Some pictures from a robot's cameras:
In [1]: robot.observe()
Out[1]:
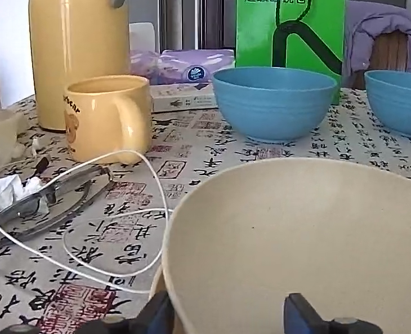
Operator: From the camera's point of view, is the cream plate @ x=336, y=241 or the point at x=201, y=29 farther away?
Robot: the point at x=201, y=29
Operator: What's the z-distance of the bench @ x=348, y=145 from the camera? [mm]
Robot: 465mm
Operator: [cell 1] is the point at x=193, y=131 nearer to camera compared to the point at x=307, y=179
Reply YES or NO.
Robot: NO
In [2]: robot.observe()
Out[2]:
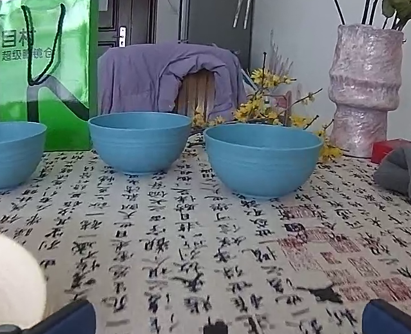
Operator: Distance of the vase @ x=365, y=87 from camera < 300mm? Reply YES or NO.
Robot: NO
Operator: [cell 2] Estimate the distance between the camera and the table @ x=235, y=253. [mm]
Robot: 364mm
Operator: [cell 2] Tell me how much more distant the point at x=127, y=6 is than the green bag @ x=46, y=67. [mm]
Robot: 3959mm
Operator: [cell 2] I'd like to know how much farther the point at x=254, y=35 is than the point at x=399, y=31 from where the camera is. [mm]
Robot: 2386mm
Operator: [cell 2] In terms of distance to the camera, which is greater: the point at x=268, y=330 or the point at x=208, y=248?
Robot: the point at x=208, y=248
